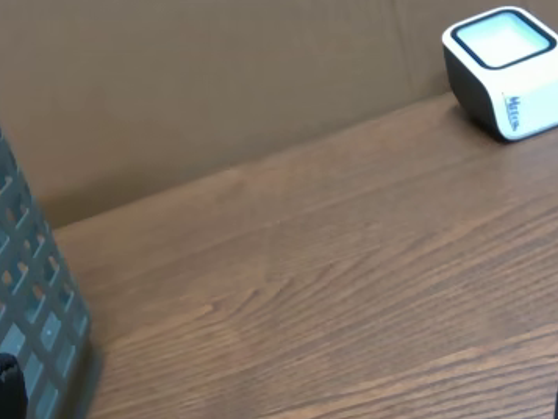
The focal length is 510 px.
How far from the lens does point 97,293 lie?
49.0 centimetres

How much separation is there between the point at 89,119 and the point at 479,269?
0.48 meters

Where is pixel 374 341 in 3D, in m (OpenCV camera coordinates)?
(0.061, 0.084, 0.324)

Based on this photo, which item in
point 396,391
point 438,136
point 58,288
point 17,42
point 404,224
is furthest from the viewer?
point 17,42

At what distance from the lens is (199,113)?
61.8cm

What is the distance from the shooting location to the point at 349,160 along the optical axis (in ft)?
1.79

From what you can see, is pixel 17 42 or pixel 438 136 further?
pixel 17 42

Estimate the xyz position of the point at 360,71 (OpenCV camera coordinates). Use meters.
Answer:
(0.096, -0.164, 0.599)

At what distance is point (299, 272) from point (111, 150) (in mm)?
343

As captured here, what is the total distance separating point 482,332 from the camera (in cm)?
30.2

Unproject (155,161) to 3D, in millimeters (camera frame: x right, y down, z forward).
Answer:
(-157, -61, 646)

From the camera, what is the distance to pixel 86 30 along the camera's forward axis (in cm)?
56.6

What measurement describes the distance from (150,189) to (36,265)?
1.146 feet

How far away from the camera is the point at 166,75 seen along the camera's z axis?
0.59m

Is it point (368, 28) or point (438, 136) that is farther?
point (368, 28)

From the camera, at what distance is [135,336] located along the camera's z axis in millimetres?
412

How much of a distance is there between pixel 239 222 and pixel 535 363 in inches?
12.04

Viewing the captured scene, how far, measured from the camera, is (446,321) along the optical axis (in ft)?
1.04

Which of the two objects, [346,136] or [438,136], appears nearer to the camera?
[438,136]

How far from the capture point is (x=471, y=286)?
0.34m

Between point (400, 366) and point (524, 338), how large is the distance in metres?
0.07

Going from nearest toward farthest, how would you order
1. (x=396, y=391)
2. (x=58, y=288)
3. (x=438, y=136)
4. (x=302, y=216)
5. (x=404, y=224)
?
(x=396, y=391), (x=58, y=288), (x=404, y=224), (x=302, y=216), (x=438, y=136)

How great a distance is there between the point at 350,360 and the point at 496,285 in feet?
0.35
